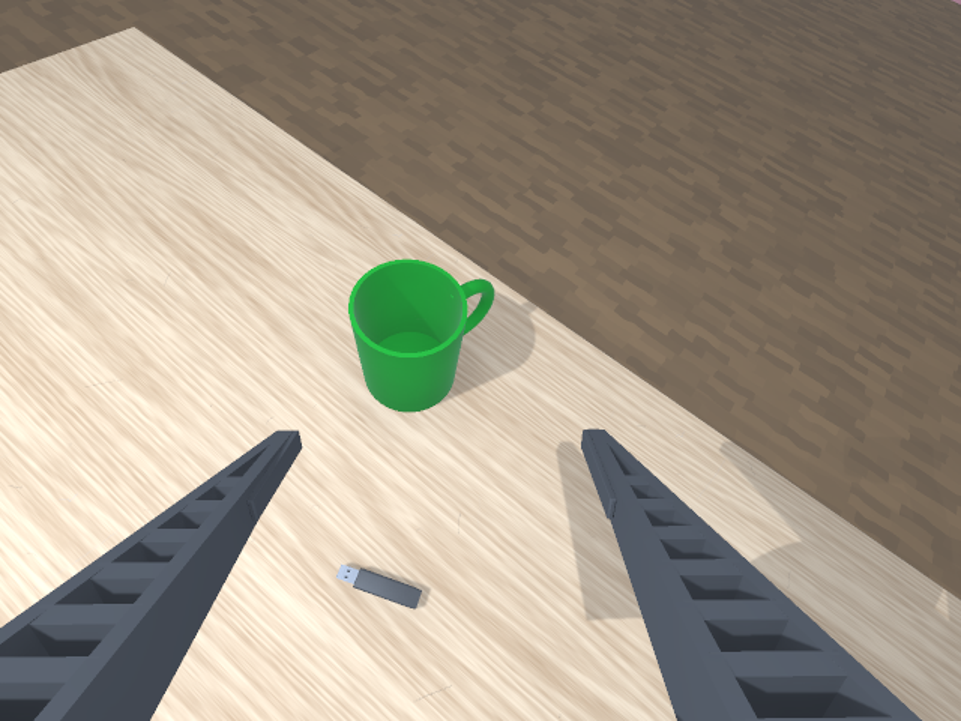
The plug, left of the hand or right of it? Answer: left
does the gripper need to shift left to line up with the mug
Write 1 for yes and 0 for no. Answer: 1
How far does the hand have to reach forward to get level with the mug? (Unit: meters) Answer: ~0.221 metres
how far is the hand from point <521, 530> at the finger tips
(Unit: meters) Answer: ~0.204 metres
